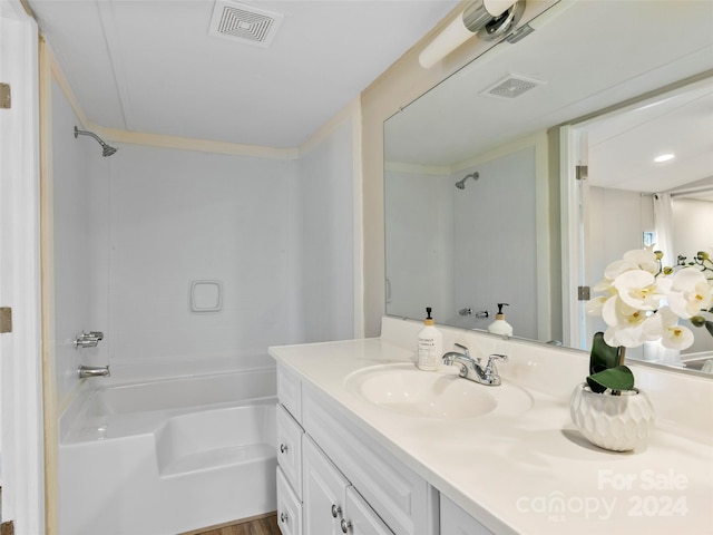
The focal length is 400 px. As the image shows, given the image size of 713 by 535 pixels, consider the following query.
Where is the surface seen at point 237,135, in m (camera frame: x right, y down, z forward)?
(-0.82, -0.91, 2.78)

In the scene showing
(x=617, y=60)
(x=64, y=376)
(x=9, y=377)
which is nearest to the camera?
(x=617, y=60)

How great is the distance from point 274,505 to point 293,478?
822mm

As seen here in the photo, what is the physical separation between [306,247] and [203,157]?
982 millimetres

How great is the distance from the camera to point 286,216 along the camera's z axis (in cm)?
315

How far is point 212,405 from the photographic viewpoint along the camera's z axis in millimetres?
2449

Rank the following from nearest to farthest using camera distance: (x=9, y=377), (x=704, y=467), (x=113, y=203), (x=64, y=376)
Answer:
(x=704, y=467) → (x=9, y=377) → (x=64, y=376) → (x=113, y=203)

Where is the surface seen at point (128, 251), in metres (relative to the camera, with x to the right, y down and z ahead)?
(-1.52, -0.11, 2.69)

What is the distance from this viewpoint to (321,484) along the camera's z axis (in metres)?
1.17

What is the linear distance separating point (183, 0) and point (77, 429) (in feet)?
6.21

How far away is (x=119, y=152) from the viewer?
2670mm

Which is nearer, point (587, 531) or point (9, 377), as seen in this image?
point (587, 531)

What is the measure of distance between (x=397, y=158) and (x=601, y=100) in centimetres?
95

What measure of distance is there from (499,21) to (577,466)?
1.20m

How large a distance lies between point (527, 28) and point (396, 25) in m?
0.54

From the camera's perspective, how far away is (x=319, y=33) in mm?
1571

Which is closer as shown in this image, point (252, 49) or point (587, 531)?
point (587, 531)

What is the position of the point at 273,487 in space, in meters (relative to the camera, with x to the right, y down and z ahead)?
(-0.43, 1.15, 2.11)

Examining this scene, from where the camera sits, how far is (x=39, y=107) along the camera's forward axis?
5.15ft

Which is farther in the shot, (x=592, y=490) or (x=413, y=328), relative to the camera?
(x=413, y=328)

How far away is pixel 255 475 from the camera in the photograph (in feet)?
6.75

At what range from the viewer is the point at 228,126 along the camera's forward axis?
260cm

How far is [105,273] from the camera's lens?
2.62 meters
